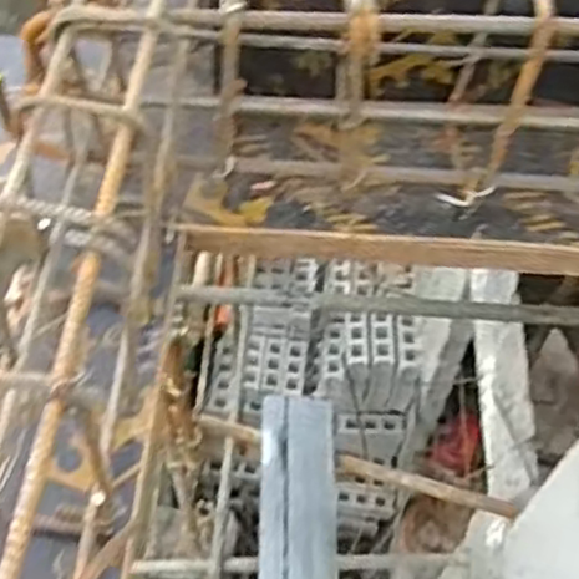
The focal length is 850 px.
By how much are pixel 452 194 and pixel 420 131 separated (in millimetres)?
123

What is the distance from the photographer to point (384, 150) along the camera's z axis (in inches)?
40.18

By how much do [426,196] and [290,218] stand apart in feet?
0.507

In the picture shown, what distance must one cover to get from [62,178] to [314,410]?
207.3 centimetres

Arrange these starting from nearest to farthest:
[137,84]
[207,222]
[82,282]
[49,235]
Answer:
1. [82,282]
2. [137,84]
3. [49,235]
4. [207,222]

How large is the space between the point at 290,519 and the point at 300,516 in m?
0.035

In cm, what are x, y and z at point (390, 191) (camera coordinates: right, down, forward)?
(11.3, -11.4, 97.0)

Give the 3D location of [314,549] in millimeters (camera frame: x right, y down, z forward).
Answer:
(70, 798, 2726)

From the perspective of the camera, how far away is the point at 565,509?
230.4cm

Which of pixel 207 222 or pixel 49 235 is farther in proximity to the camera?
pixel 207 222

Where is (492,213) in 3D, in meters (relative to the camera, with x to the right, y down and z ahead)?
(0.224, -0.087, 0.964)

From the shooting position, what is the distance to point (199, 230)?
3.131 feet

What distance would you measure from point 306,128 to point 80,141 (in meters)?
0.292

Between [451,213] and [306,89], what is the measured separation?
0.245 m

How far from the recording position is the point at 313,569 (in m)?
2.691

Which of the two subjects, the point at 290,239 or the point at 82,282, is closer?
the point at 82,282

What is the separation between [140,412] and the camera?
839mm

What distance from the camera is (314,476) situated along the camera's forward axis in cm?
282.4

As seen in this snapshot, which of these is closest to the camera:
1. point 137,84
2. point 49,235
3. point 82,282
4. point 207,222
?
point 82,282

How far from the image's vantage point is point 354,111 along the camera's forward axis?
857 mm

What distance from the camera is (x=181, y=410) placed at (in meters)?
2.811

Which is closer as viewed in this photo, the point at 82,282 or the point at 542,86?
the point at 82,282

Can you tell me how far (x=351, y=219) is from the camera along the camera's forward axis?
96.9 centimetres
